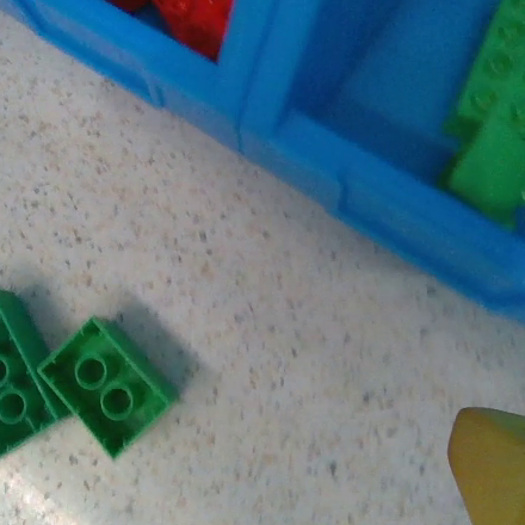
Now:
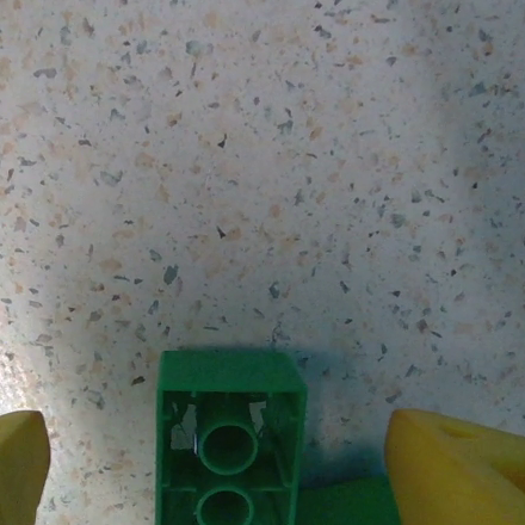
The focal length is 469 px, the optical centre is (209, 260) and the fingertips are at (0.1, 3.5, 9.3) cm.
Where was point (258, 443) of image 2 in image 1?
out of view
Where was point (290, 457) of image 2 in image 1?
[12, 337]
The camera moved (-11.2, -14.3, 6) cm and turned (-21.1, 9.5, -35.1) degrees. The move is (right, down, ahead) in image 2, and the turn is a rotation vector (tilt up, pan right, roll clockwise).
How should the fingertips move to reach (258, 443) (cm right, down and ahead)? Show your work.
Match in image 1: out of view, so can't triangulate
Estimated depth ≈ 11.0 cm
Right of the camera = (x − centre x) × depth ÷ focal length = (258 − 209) × 11.0 ÷ 469 = 1.1 cm
Down from the camera = (y − centre y) × depth ÷ focal length = (443 − 260) × 11.0 ÷ 469 = 4.3 cm
From the fingertips = (right, down, depth) − fingertips = (1.1, 4.3, 11.0) − (0.1, 3.5, 9.3) = (1.0, 0.8, 1.7) cm
Is that point where the fingertips would close? maybe
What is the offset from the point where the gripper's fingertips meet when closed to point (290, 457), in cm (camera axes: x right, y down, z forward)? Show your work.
Match in image 1: (12, 337)
Lens distortion: small
Corrected for the turn = (12, 337) rotated by (21.1, -9.5, 35.1) degrees = (-52, -3)
Shift in y = -3 − 457 = -460 px
Pixels from centre = -3 − 260 = -263 px
Depth = (focal length × move down − pixels from centre × move ahead) ÷ shift = (469 × (-14.3) − (-263) × 6) ÷ (-460) = (-6706.7 − (-1578)) ÷ (-460) = -5128.7 ÷ (-460) = 11.1 cm
Right of the camera = (x − centre x) × depth ÷ focal length = (290 − 209) × 11.1 ÷ 469 = 1.9 cm
Down from the camera = (y − centre y) × depth ÷ focal length = (457 − 260) × 11.1 ÷ 469 = 4.7 cm
From the fingertips = (right, down, depth) − fingertips = (1.9, 4.7, 11.1) − (0.1, 3.5, 9.3) = (1.8, 1.2, 1.8) cm
Is that point where the fingertips would close? no
